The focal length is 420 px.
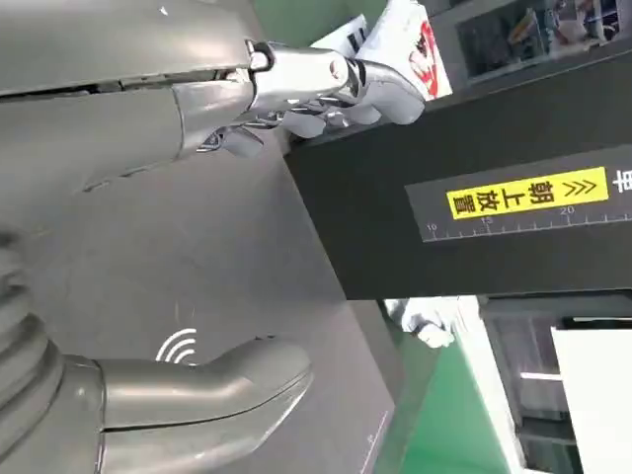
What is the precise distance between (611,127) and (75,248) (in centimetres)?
28.4

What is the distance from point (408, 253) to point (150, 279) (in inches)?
7.59

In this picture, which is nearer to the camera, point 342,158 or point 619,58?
point 619,58

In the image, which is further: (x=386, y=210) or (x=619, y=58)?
(x=386, y=210)

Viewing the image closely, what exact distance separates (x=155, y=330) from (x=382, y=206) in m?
0.183

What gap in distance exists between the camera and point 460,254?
31.2 cm

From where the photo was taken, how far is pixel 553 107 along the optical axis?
0.780 ft

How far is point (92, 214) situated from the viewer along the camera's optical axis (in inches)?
8.13

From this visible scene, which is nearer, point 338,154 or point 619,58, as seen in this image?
point 619,58

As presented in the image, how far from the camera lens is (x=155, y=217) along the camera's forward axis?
0.238m

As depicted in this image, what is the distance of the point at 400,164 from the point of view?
30.0 centimetres

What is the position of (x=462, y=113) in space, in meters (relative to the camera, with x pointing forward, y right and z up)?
(0.263, 0.091, 0.077)

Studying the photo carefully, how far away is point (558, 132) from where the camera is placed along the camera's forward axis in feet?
0.796

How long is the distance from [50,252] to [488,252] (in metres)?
0.266

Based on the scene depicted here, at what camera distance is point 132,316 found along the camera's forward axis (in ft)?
0.716

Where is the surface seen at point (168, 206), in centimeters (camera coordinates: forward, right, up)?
(24.7, -8.6, 1.8)

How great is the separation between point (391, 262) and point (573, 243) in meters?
0.129

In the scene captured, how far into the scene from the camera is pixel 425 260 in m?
0.329

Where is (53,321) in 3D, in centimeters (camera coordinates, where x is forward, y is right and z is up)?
(18.5, -11.6, -3.7)

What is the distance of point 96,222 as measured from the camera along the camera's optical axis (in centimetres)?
20.7

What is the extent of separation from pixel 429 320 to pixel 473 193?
0.254 metres
